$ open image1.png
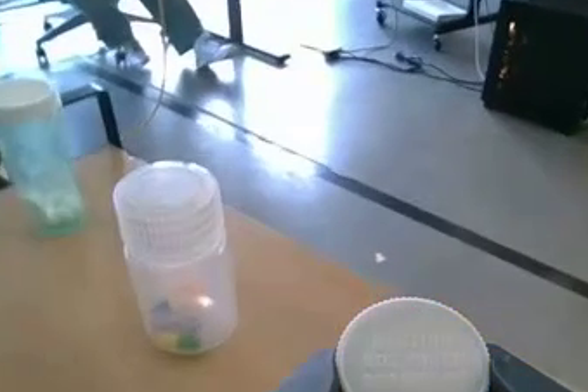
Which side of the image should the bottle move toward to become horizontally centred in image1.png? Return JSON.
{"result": "right"}
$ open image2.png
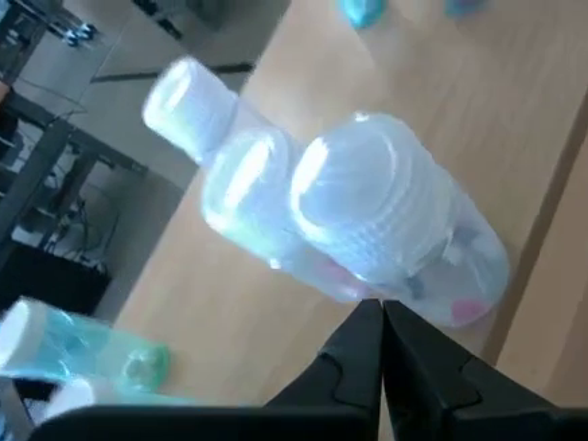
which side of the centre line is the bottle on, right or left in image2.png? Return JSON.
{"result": "right"}
